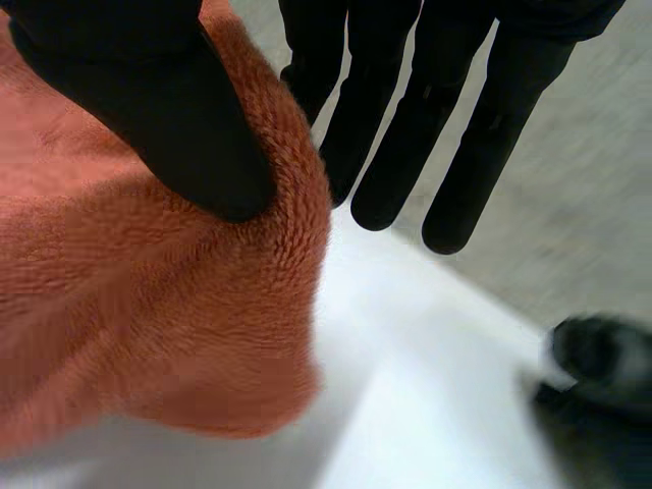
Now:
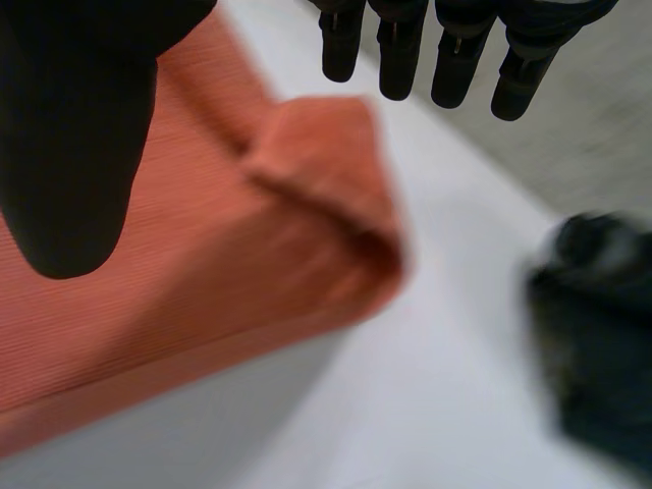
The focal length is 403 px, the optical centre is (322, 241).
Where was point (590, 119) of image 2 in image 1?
[540, 225]
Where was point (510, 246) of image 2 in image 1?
[501, 359]
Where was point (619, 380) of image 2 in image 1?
out of view
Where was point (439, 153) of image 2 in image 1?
[407, 267]
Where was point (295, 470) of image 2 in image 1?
out of view
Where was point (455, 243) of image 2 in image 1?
[449, 364]
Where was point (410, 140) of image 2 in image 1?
[376, 256]
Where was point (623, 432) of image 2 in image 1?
out of view
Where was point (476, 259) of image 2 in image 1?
[474, 380]
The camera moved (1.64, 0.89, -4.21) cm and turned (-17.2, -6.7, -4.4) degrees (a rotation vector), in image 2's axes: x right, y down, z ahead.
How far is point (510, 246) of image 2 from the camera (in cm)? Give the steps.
Same point in image 1: (501, 359)
Lens distortion: small
With the camera's turn undone = (501, 359) rotated by (17.2, 6.7, 4.4) degrees = (545, 253)
Disparity in x = 545 - 510 = 35 px
Pixels from centre = 545 - 322 = 223 px
Depth = (focal length × move right - pixels from centre × move ahead) / disparity = (403 × 1.64 - 223 × (-4.21)) / 35 = (660.92 - (-938.83)) / 35 = 1599.75 / 35 = 45.7 cm
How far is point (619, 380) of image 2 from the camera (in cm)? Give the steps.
Same point in image 1: out of view, so can't triangulate
Depth ≈ 24.9 cm
